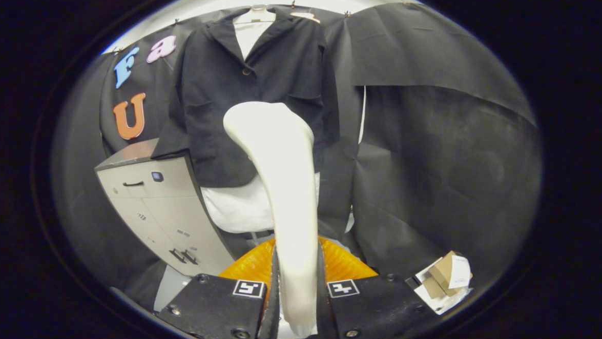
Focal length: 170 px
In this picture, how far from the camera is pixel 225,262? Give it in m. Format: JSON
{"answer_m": 0.586}
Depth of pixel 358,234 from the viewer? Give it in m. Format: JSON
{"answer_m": 1.040}
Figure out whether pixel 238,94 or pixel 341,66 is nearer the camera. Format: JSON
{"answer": "pixel 238,94"}
